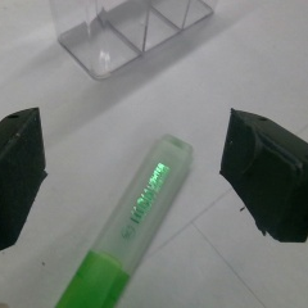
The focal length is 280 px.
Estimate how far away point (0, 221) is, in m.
0.079
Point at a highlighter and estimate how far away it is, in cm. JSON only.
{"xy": [139, 213], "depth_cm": 14.6}
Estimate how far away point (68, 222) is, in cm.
15.7
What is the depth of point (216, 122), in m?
0.187
